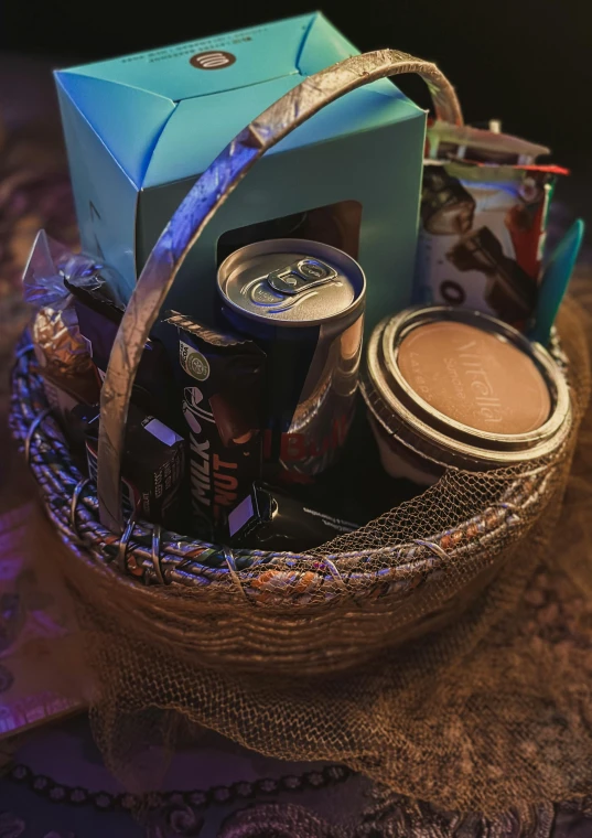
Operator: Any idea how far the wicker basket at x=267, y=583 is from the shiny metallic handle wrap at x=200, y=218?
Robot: approximately 5.9 inches
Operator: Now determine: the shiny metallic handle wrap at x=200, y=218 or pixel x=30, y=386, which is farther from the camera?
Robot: pixel x=30, y=386
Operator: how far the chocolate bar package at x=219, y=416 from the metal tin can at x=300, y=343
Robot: approximately 1.8 inches
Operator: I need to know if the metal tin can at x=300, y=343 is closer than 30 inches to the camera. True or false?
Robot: true
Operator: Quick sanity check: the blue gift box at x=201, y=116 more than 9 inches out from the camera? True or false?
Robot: true
